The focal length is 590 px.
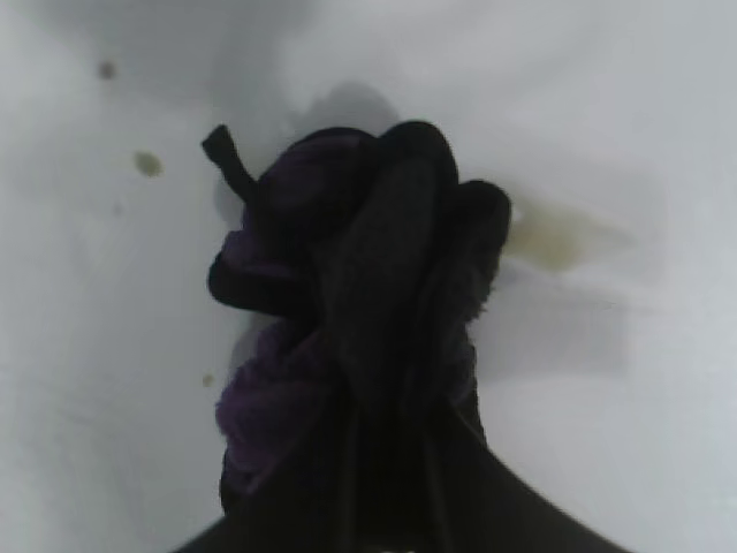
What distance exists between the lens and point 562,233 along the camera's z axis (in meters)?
0.153

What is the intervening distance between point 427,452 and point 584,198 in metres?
0.091

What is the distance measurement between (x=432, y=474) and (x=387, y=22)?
12.0 cm

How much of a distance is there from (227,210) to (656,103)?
11.9cm

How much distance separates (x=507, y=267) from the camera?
0.157m

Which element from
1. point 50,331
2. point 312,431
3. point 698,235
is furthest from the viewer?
point 50,331

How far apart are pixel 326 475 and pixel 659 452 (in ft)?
0.362

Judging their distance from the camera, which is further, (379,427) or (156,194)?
(156,194)

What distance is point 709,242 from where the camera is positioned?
15.0 centimetres

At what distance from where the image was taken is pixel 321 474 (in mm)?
81

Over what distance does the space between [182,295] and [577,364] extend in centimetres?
11.5

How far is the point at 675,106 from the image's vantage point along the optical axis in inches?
5.85

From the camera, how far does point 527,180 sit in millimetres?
152

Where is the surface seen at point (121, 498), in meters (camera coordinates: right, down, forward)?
(-0.080, 0.075, 0.190)

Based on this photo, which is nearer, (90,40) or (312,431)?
(312,431)

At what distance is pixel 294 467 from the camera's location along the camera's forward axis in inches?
3.26

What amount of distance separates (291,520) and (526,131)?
115 millimetres

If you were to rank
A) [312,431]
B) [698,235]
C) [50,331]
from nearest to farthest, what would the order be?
[312,431]
[698,235]
[50,331]

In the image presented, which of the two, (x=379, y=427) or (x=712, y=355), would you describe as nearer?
(x=379, y=427)

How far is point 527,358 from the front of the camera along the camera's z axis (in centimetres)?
15.6

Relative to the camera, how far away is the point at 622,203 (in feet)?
0.495

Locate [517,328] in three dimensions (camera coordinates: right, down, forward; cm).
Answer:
(3.8, 1.7, 15.6)

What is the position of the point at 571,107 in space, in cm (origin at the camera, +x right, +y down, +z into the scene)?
(5.1, -3.9, 15.1)
